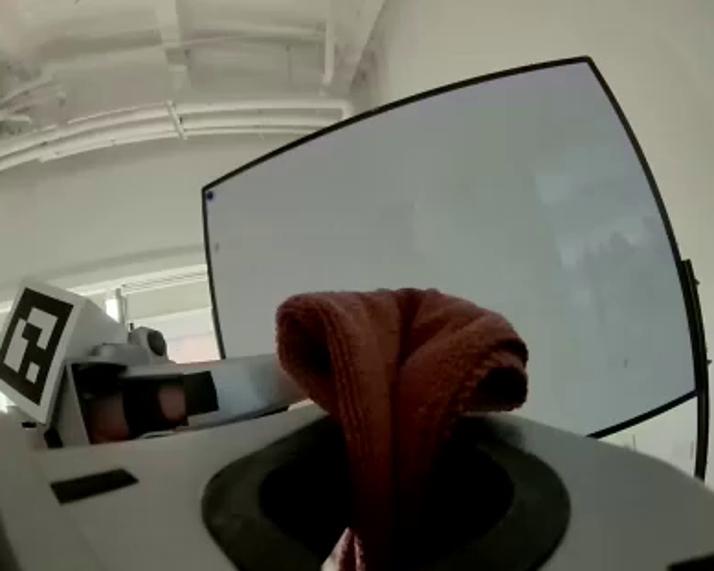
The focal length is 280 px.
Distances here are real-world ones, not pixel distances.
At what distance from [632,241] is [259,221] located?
3.125 feet

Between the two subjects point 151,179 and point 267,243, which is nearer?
point 267,243

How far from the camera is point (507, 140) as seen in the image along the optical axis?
0.54 m

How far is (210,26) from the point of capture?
1821mm

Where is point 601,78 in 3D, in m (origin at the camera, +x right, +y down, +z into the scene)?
(0.624, -0.534, 0.439)

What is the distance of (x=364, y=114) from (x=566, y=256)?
61.8 cm

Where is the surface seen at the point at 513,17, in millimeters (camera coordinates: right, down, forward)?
(794, -1423, 940)

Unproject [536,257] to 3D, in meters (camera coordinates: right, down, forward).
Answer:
(0.386, -0.055, 0.521)

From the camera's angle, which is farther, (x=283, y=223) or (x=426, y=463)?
(x=283, y=223)

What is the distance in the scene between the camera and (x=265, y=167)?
30.32 inches

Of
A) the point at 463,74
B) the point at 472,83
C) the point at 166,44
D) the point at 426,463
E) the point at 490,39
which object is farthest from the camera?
the point at 166,44

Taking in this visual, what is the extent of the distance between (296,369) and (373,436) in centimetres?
3.5

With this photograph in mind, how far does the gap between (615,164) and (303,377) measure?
773 mm

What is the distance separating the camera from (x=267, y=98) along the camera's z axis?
2011 millimetres

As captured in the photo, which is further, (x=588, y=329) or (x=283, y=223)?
(x=283, y=223)

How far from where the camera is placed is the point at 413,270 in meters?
0.61

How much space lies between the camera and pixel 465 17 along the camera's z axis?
48.33 inches

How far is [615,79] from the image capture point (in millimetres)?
623

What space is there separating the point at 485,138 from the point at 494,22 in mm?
1327

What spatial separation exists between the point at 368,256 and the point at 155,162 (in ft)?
8.97

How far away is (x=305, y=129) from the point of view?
98.91 inches

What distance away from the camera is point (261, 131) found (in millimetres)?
2409

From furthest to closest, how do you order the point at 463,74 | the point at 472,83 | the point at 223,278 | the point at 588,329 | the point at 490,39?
1. the point at 463,74
2. the point at 490,39
3. the point at 223,278
4. the point at 472,83
5. the point at 588,329
